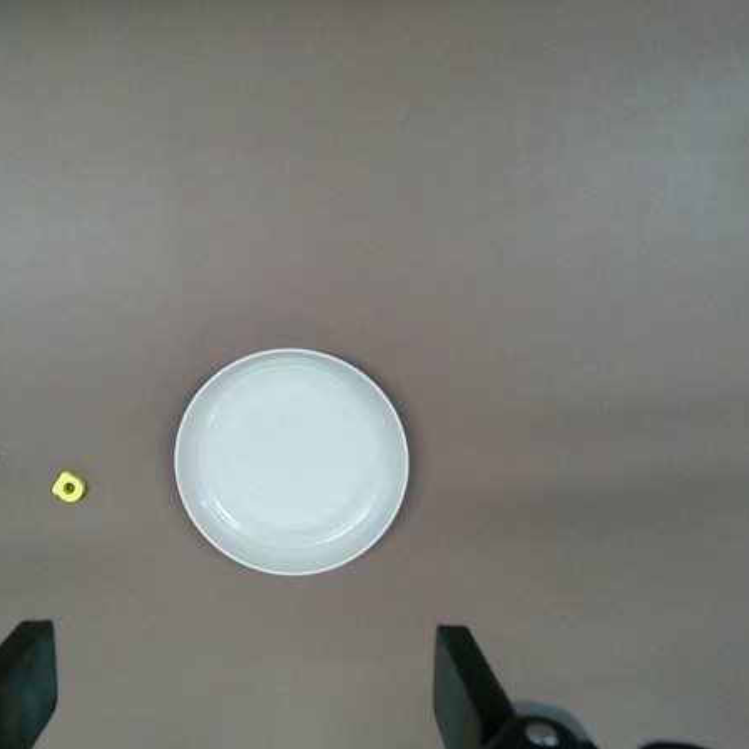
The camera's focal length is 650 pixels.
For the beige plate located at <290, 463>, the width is 20.1 cm.
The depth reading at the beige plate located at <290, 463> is 56.9 cm.
